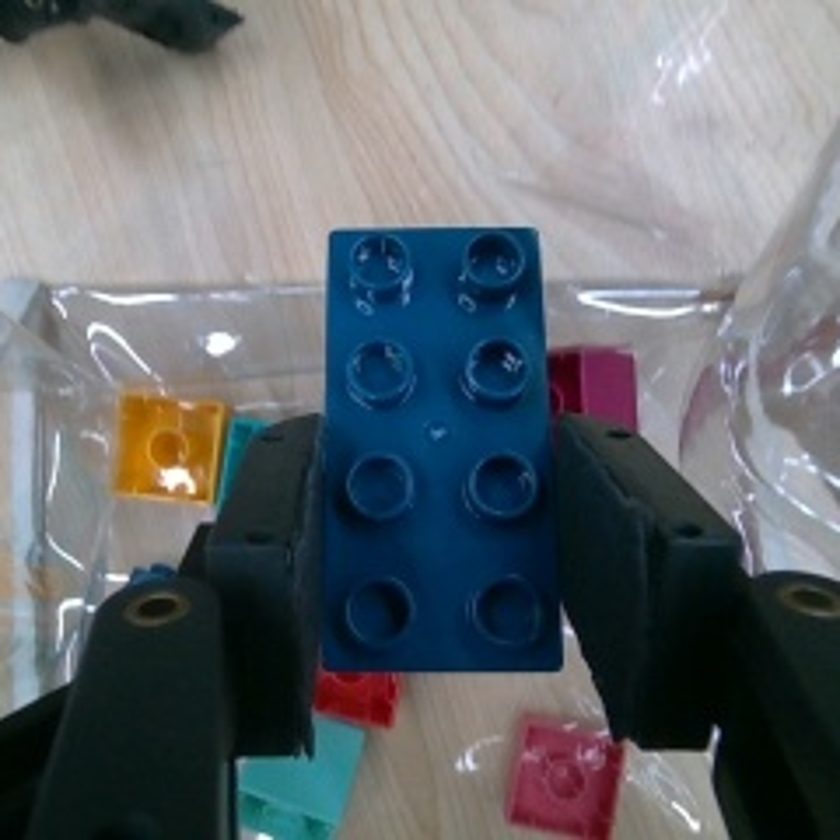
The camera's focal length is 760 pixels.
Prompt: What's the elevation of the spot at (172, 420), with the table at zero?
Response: 2.3 centimetres

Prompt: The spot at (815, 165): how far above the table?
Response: 0.0 centimetres

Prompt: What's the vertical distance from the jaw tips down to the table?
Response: 14.0 centimetres

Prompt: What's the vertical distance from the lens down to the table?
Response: 25.3 centimetres

